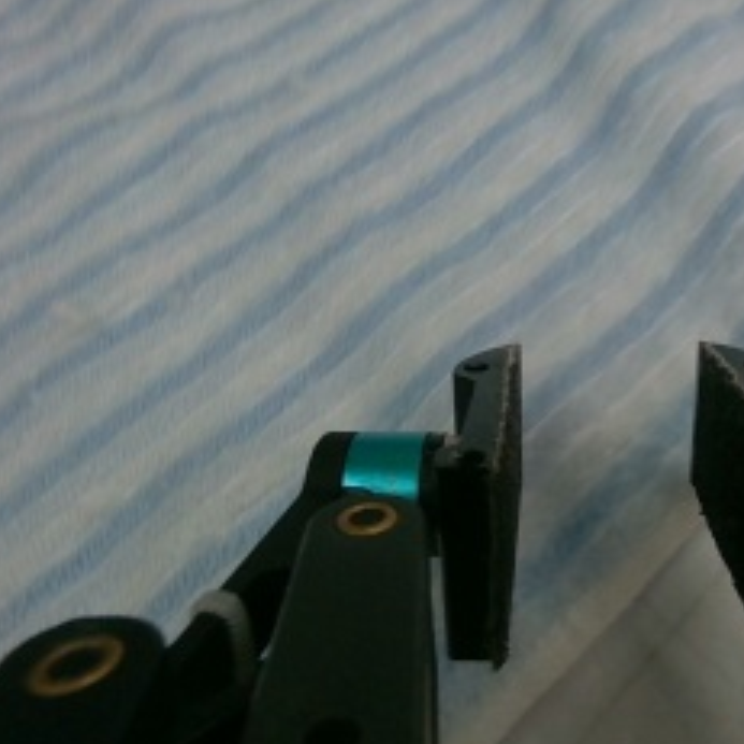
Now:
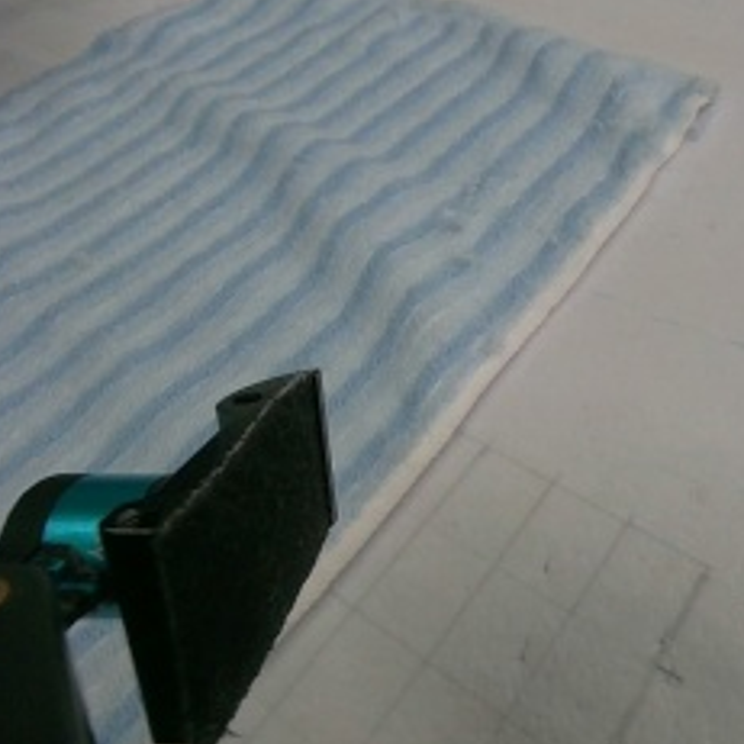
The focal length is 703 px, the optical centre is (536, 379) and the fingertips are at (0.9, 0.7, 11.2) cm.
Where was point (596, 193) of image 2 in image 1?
out of view
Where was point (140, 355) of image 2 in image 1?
[372, 221]
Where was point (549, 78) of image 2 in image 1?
out of view
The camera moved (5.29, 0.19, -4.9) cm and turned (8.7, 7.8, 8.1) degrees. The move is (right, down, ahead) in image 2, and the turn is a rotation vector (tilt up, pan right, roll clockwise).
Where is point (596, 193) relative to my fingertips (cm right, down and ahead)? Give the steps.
In image 1: out of view, so can't triangulate
Estimated depth: about 23.0 cm
Right of the camera = (x - centre x) * depth / focal length = (596 - 536) * 23.0 / 703 = 2.0 cm
Down from the camera = (y - centre y) * depth / focal length = (193 - 379) * 23.0 / 703 = -6.1 cm
From the fingertips = (right, down, depth) - fingertips = (2.0, -6.1, 23.0) - (0.9, 0.7, 11.2) = (1.1, -6.8, 11.8) cm
Between the fingers? no
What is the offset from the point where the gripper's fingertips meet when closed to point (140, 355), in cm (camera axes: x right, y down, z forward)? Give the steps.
In image 1: (372, 221)
Lens distortion: small
With the camera's turn undone = (372, 221) rotated by (-8.7, -7.8, -8.1) degrees = (258, 358)
Disparity in x = 258 - 140 = 118 px
Pixels from centre = 258 - 536 = -278 px
Depth = (focal length * move right - pixels from centre * move ahead) / disparity = (703 * 5.29 - (-278) * (-4.9)) / 118 = (3718.87 - 1362.2) / 118 = 2356.67 / 118 = 20.0 cm
Right of the camera = (x - centre x) * depth / focal length = (140 - 536) * 20.0 / 703 = -11.3 cm
Down from the camera = (y - centre y) * depth / focal length = (355 - 379) * 20.0 / 703 = -0.7 cm
From the fingertips = (right, down, depth) - fingertips = (-11.3, -0.7, 20.0) - (0.9, 0.7, 11.2) = (-12.2, -1.4, 8.8) cm
Between the fingers? no
